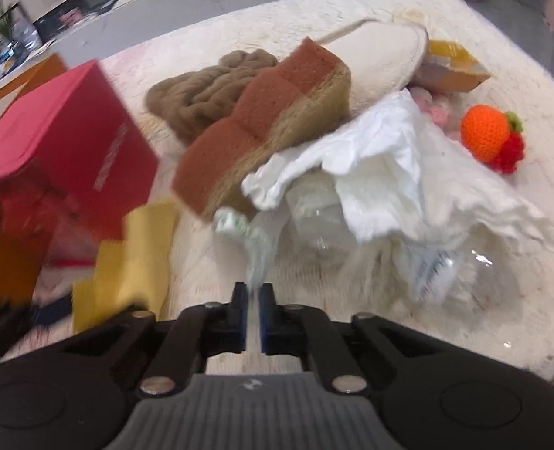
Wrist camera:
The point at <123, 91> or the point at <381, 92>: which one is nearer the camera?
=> the point at <381, 92>
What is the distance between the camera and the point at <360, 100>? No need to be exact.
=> roughly 22 cm
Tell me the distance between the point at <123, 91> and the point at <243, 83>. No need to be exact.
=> roughly 27 cm
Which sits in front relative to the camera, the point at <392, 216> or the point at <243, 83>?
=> the point at <392, 216>
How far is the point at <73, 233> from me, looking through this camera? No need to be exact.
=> roughly 20 cm
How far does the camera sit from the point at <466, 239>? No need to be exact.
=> roughly 12 cm
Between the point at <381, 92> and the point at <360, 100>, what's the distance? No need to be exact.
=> roughly 2 cm
